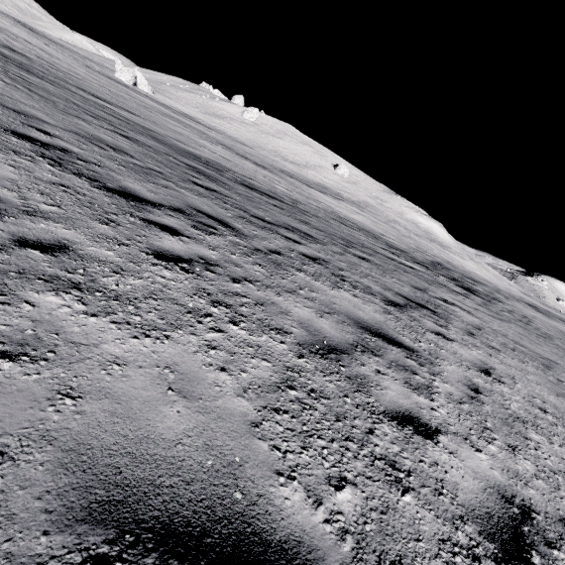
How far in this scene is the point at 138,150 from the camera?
949 centimetres

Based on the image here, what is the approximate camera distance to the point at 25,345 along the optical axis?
1.90 m

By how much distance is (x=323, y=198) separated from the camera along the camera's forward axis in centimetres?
3221

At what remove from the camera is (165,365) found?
2296 mm

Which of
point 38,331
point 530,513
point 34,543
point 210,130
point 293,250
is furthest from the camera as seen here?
point 210,130

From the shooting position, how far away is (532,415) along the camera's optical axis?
16.4 feet

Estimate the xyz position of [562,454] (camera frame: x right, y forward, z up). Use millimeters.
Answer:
(3684, 4202, -2260)

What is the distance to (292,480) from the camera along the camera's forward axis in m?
1.95

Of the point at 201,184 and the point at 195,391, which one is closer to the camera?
the point at 195,391

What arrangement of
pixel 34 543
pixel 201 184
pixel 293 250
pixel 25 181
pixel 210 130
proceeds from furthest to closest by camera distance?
pixel 210 130, pixel 201 184, pixel 293 250, pixel 25 181, pixel 34 543

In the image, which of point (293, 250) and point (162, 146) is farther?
point (162, 146)

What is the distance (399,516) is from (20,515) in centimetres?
208

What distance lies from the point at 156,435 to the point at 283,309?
8.27 feet

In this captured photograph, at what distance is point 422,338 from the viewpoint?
19.4ft

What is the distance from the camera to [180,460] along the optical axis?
5.67 ft

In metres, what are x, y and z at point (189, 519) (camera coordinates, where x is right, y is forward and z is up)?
(-0.44, 1.50, -1.12)

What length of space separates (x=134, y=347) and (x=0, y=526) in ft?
3.97

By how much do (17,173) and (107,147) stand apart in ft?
14.6

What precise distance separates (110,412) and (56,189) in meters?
3.67

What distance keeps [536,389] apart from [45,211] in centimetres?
886

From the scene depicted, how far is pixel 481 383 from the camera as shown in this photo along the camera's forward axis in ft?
17.1

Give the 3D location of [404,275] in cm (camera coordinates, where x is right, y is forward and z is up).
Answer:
(476, 1234, 29)

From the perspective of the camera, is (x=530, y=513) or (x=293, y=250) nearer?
(x=530, y=513)
